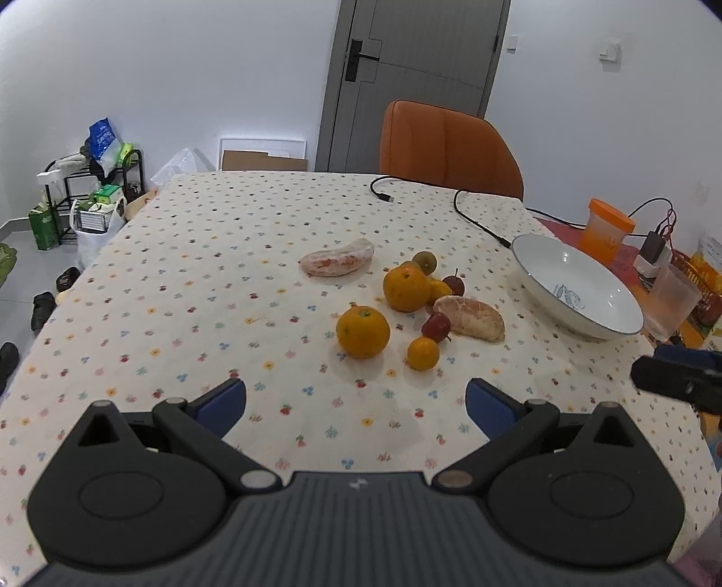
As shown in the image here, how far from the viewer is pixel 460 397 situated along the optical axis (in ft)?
0.765

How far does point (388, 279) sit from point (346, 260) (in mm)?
51

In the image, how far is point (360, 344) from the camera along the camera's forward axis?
0.783ft

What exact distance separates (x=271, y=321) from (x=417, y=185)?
0.454 m

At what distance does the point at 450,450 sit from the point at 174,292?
0.260 meters

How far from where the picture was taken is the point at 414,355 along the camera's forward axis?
24.4 centimetres

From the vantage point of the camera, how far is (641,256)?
0.560m

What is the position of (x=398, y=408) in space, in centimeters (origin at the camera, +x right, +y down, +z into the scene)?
(2.8, 7.3, 21.9)

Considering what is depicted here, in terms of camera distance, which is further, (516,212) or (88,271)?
(516,212)

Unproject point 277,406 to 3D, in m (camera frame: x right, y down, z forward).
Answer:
(-0.052, 0.068, 0.207)

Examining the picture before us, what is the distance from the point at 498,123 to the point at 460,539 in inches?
74.86

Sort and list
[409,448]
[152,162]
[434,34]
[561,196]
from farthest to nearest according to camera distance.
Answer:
[152,162] → [434,34] → [561,196] → [409,448]

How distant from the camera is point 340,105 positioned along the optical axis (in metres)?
1.513

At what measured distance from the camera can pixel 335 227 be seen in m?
0.416

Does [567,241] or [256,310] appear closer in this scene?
[256,310]

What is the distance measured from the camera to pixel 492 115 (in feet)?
5.057

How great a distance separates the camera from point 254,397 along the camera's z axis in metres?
0.208

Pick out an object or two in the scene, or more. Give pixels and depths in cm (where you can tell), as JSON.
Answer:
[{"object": "clear cup", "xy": [673, 300]}, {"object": "orange chair", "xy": [445, 146], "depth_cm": 76.1}, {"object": "greenish fruit", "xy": [425, 261]}, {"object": "charger", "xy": [652, 252]}, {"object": "empty white bowl", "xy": [578, 288], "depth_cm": 39.9}, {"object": "small tangerine", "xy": [423, 354], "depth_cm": 24.3}]
